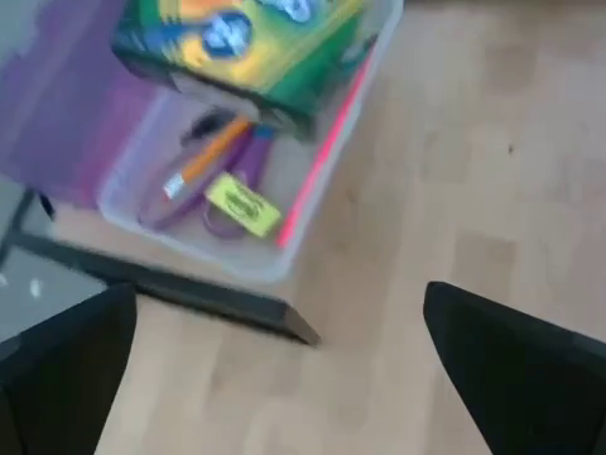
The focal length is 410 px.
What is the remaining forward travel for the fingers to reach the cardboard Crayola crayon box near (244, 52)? 15.3 centimetres
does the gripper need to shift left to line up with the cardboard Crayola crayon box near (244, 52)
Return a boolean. true
